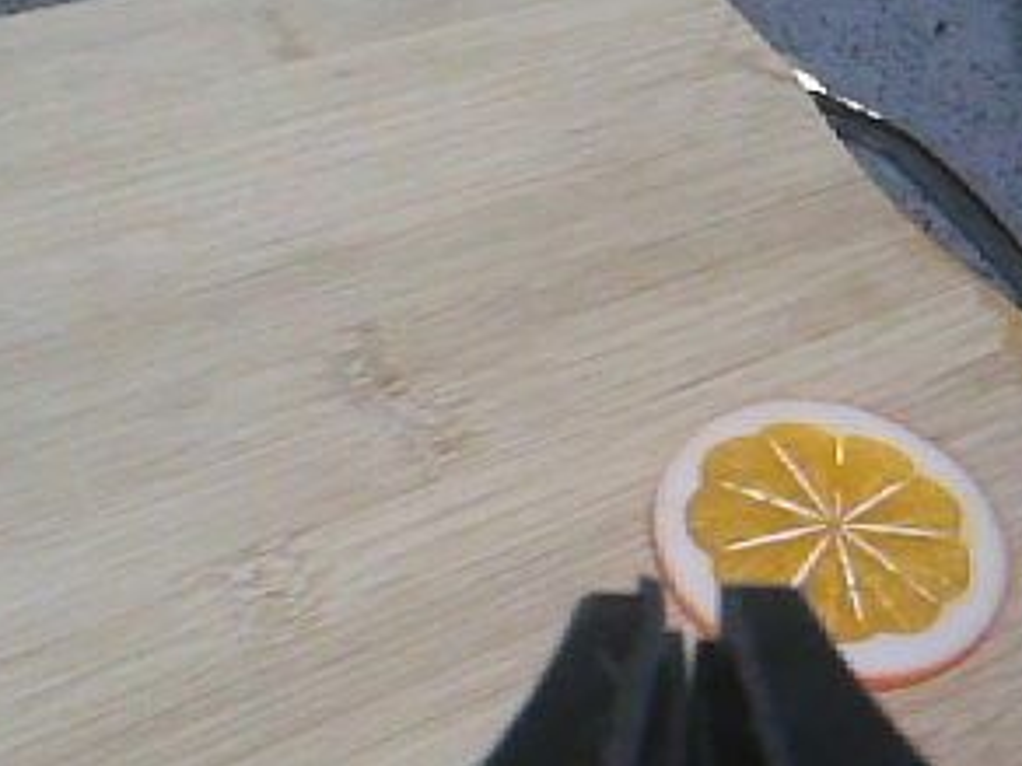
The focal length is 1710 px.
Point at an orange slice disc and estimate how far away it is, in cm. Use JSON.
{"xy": [834, 536], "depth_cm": 28.3}
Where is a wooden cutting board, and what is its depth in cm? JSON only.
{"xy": [197, 456], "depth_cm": 28.4}
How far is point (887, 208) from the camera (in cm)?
35.0
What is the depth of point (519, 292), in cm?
32.0
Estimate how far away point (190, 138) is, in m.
0.339
